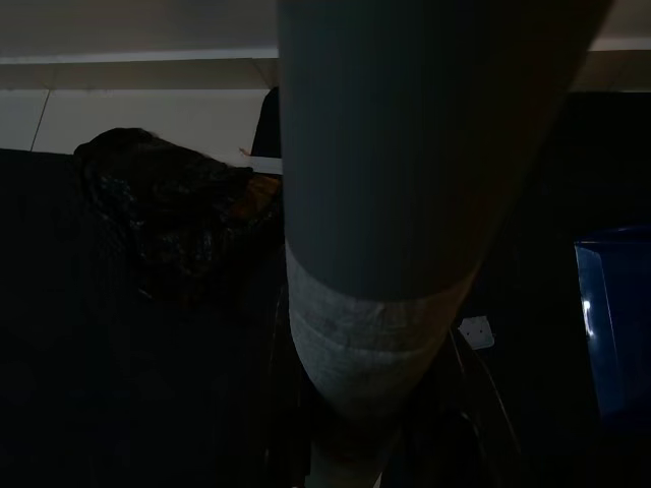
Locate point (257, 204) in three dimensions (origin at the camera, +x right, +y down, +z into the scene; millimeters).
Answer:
(-110, -60, 653)

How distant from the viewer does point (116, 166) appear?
682 millimetres

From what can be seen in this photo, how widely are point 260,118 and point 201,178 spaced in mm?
152

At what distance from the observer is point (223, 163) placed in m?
0.69

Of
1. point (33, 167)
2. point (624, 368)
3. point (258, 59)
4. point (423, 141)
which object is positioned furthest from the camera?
point (33, 167)

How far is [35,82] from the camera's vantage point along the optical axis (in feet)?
2.85

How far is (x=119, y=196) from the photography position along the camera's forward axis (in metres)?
0.66

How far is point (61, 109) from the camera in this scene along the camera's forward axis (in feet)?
2.81

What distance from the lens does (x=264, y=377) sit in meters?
0.06

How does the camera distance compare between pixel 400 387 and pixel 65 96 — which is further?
pixel 65 96

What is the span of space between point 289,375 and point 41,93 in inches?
42.79

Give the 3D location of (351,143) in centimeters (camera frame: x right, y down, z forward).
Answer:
(0.3, -1.1, 4.6)

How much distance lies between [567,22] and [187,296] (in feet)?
2.21

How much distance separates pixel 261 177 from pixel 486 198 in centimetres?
63.7

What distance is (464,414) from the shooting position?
0.06 meters

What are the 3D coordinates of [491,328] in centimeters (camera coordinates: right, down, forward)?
(22.9, 11.9, 57.3)

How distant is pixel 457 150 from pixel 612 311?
0.60 metres

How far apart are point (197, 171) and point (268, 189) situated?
0.12 m

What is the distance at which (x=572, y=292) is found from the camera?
1.830 ft

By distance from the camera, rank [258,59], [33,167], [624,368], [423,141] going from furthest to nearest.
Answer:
[33,167]
[258,59]
[624,368]
[423,141]

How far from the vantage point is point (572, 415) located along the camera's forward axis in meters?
0.53

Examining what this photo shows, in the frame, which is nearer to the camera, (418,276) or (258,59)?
(418,276)
